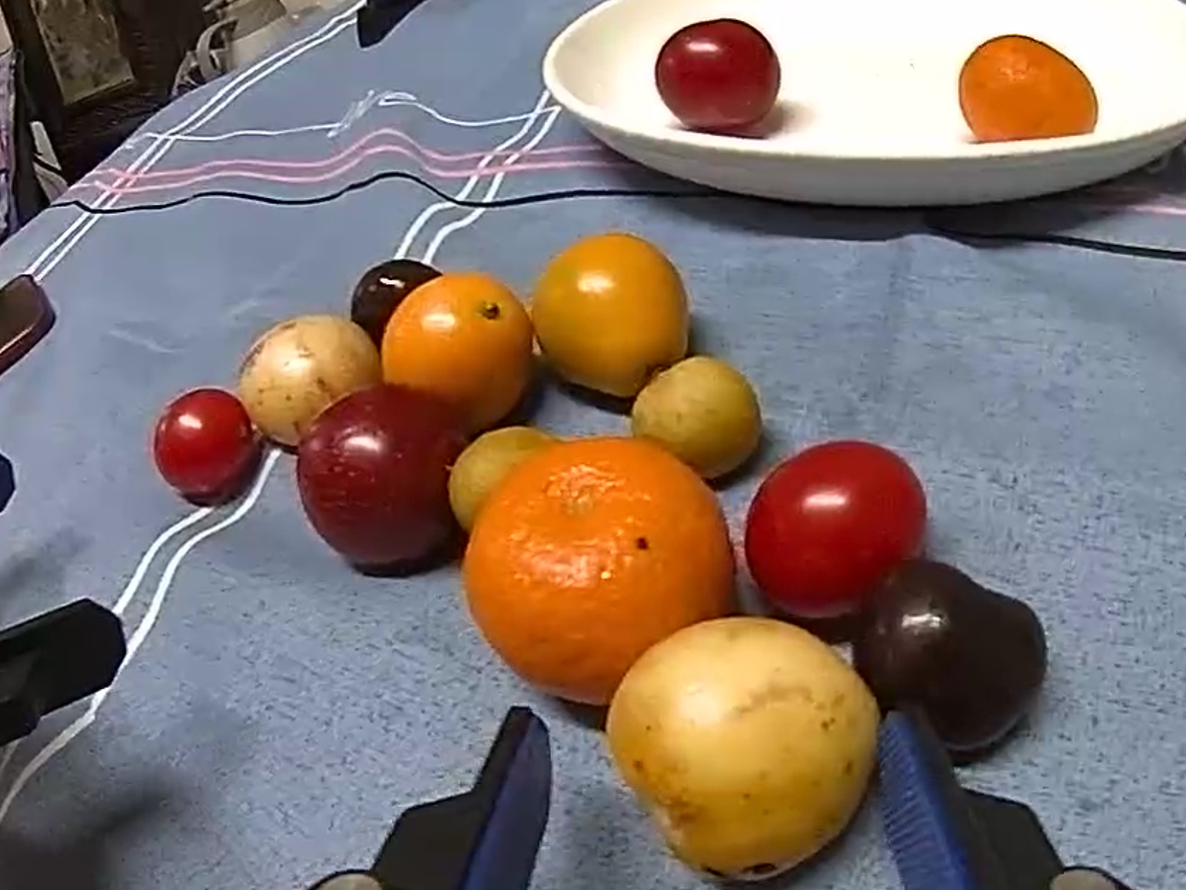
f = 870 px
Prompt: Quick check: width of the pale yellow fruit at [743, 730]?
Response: Probably around 3.3cm.

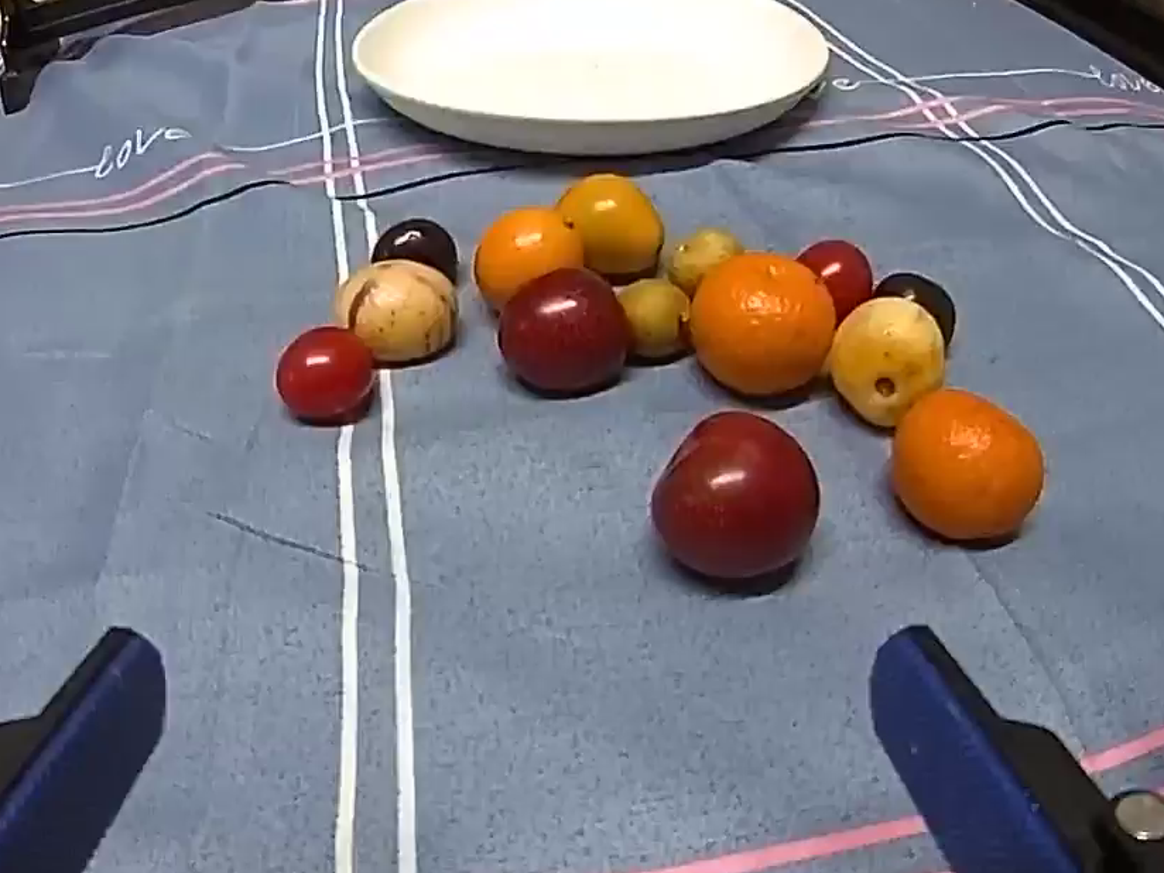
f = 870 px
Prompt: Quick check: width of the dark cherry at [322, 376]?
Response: Probably around 3.1cm.

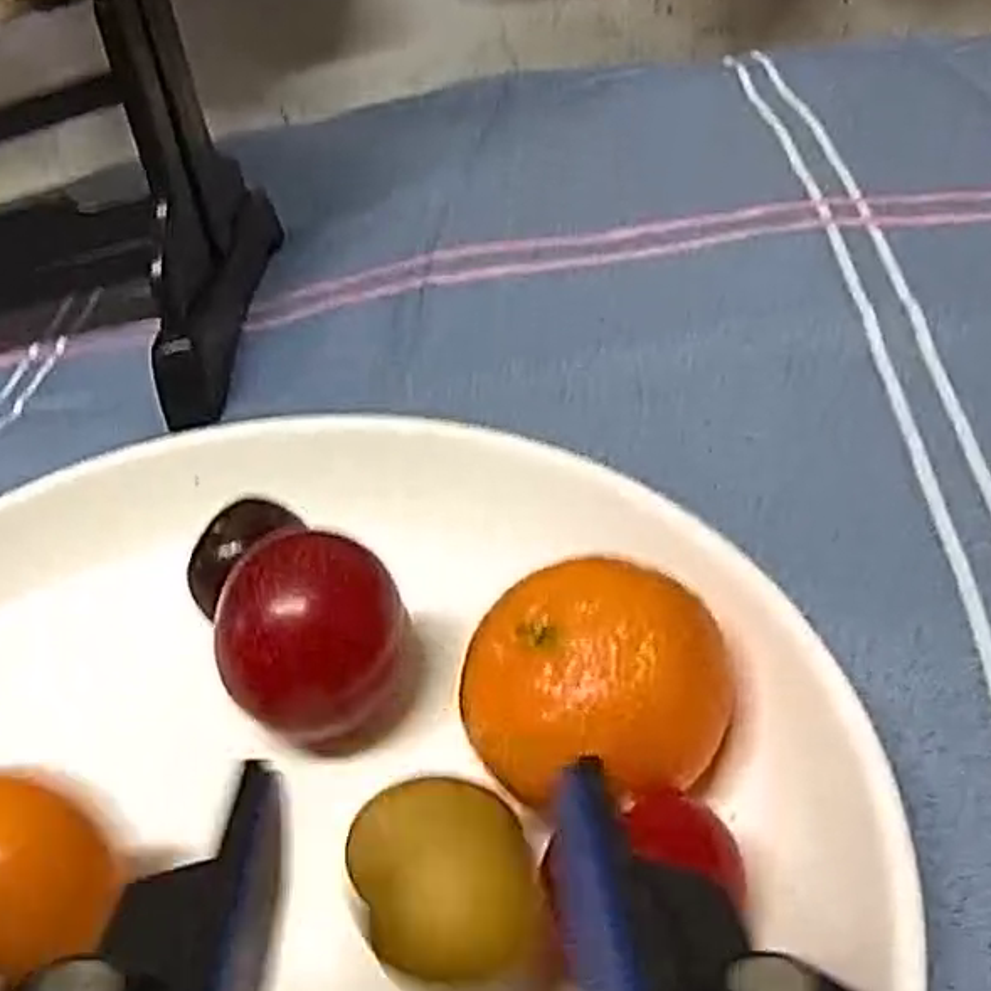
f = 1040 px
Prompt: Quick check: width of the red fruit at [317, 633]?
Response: Probably around 3.7cm.

